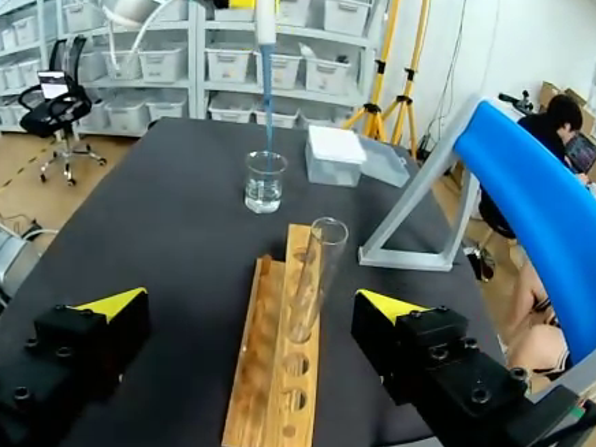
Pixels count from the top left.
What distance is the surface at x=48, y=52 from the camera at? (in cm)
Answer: 135.3cm.
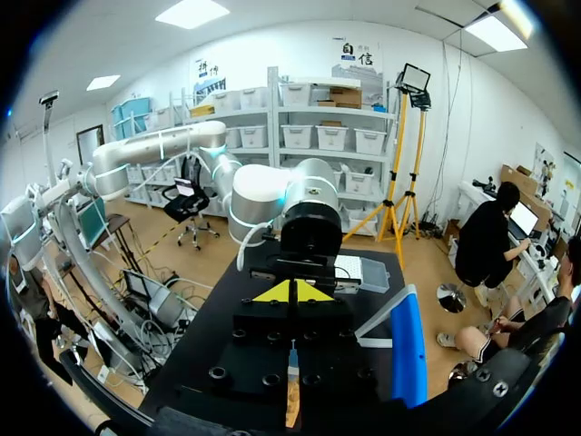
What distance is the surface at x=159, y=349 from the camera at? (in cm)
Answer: 79.0cm.
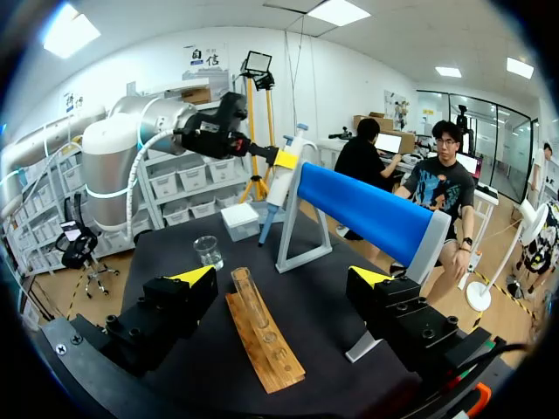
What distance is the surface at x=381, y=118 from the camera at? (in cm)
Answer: 300.0cm.
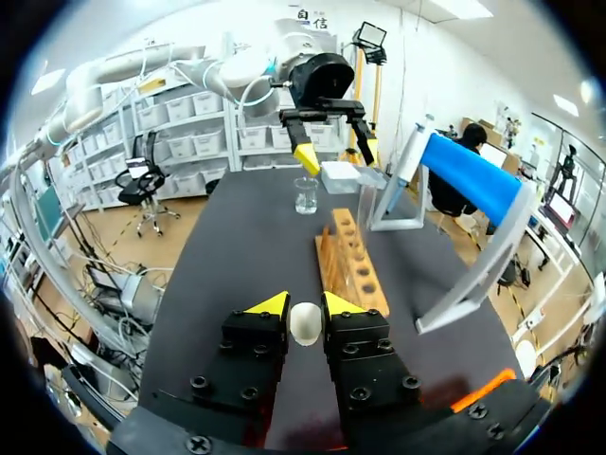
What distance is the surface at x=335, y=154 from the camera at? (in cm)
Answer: 224.5cm.
